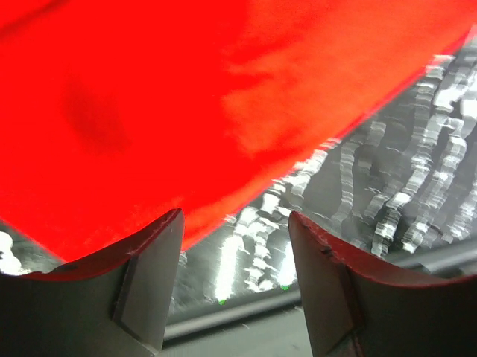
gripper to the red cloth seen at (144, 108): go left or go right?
Should be left.
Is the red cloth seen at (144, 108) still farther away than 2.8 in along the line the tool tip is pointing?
No.
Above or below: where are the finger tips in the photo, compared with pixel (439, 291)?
The finger tips appear above pixel (439, 291) in the photo.
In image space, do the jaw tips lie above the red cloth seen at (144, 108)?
No.
